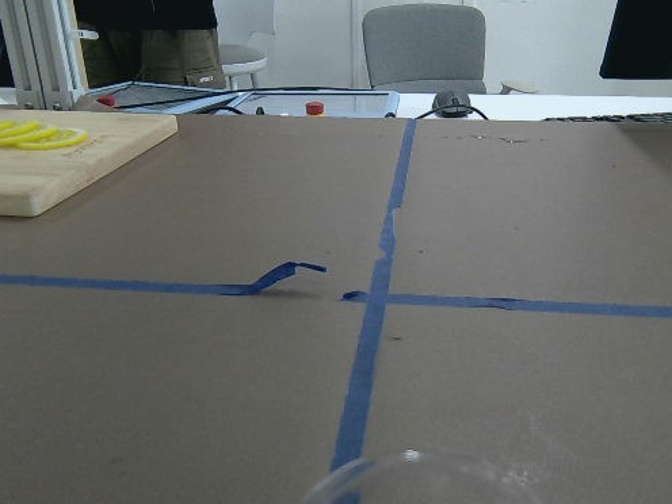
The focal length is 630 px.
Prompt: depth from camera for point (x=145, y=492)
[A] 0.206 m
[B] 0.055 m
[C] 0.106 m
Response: A

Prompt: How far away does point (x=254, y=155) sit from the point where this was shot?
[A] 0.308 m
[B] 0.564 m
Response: B

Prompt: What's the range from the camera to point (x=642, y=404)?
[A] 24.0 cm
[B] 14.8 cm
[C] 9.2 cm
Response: A

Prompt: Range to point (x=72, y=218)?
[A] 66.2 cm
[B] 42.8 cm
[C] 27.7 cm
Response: B

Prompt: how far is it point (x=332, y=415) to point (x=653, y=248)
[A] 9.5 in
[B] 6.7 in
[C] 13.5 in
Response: A

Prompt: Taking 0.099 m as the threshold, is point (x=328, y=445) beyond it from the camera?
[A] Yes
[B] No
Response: A

